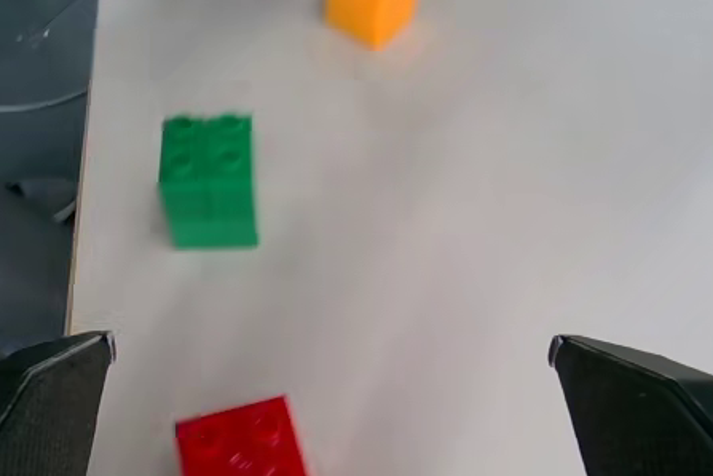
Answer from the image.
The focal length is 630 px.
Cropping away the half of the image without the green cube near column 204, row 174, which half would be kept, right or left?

left

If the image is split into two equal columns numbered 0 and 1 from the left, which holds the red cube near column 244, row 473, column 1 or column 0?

column 0

